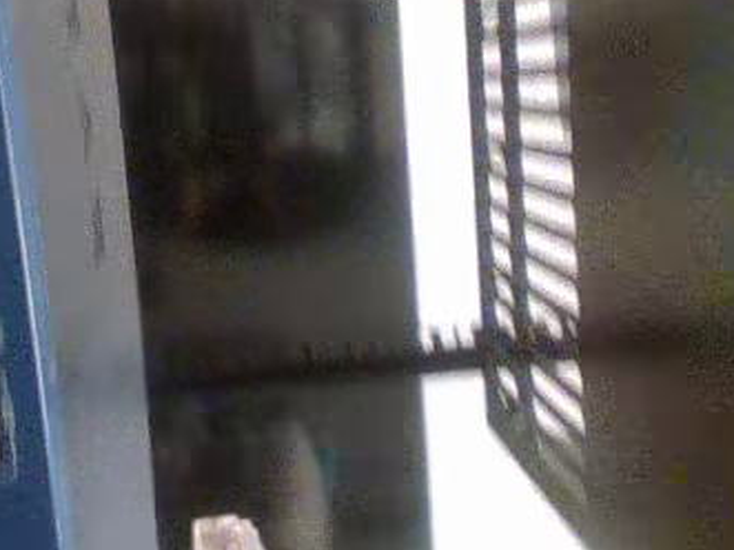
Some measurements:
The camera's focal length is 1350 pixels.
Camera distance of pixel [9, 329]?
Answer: 24.1 centimeters
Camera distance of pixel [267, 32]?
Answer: 82.0 centimeters
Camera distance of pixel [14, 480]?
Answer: 24.5 centimeters
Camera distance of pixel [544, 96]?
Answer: 50.3 centimeters
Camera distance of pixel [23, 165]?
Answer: 24.9 centimeters
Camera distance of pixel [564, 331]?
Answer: 49.4 centimeters
